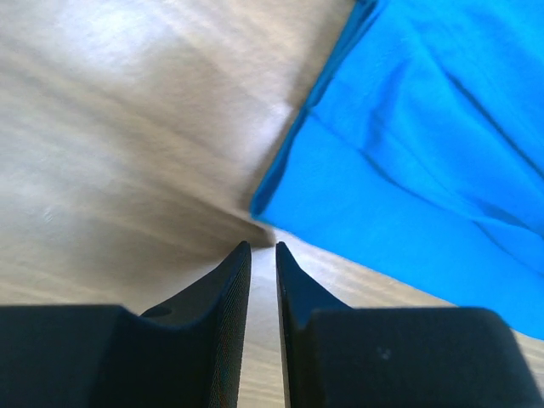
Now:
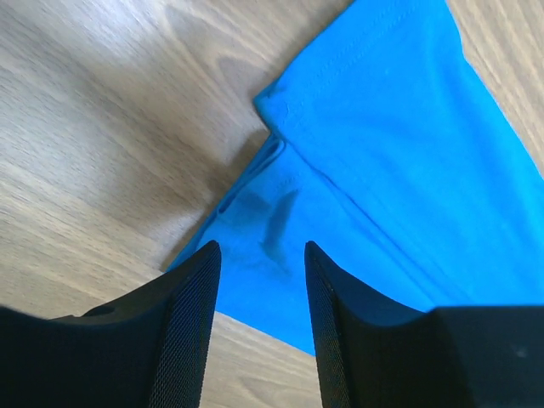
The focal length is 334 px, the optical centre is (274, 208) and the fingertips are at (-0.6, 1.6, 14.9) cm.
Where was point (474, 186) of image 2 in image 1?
out of view
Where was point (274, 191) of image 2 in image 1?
[376, 66]
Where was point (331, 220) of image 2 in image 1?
[442, 103]
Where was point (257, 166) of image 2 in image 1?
[351, 37]
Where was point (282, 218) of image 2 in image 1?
[388, 105]
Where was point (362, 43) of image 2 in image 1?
out of view
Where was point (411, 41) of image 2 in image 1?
out of view
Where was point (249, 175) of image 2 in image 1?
[343, 51]
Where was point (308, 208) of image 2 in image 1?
[418, 87]
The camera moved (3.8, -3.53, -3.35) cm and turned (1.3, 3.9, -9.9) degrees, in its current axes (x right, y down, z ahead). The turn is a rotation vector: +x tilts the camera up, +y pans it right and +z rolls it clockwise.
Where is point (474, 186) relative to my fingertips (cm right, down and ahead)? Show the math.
Same point in image 1: out of view, so can't triangulate
Depth: about 21.9 cm
Right of the camera: about 13.3 cm
Down from the camera: about -1.5 cm
From the fingertips = (right, down, depth) - fingertips = (13.3, -1.5, 21.9) - (-0.6, 1.6, 14.9) = (13.9, -3.1, 7.0) cm
Between the fingers? no
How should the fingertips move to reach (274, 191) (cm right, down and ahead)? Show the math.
Same point in image 1: (376, 66)
Lens distortion: small
With the camera's turn undone = (376, 66) rotated by (-1.3, -3.9, 9.9) degrees = (372, 95)
Disparity in x = 372 - 274 = 98 px
Pixels from centre = 372 - 274 = 98 px
Depth = (focal length * move right - pixels from centre * move ahead) / disparity = (334 * 3.8 - 98 * (-3.35)) / 98 = (1269.2 - (-328.3)) / 98 = 1597.5 / 98 = 16.3 cm
Right of the camera = (x - centre x) * depth / focal length = (274 - 274) * 16.3 / 334 = 0.0 cm
Down from the camera = (y - centre y) * depth / focal length = (191 - 208) * 16.3 / 334 = -0.8 cm
From the fingertips = (right, down, depth) - fingertips = (0.0, -0.8, 16.3) - (-0.6, 1.6, 14.9) = (0.6, -2.4, 1.4) cm
Between the fingers? no
